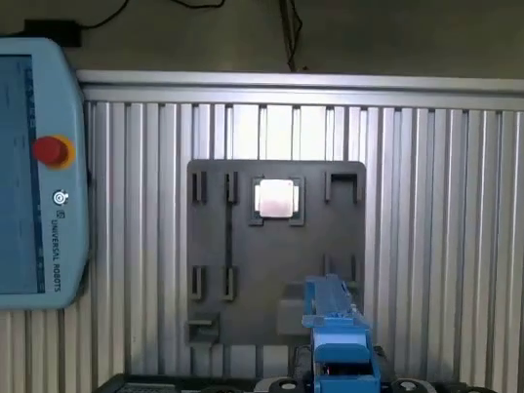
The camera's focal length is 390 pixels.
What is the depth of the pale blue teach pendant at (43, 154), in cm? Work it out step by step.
True size ≈ 29.3 cm
Edge pixels: (43, 38), (43, 308)
Apparent size = 308 − 38 = 270 px
Depth = focal length × true size ÷ apparent size = 390 × 29.3 ÷ 270 = 42.3 cm
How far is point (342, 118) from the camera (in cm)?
44.9
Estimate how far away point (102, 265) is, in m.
0.453
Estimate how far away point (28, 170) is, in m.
0.415
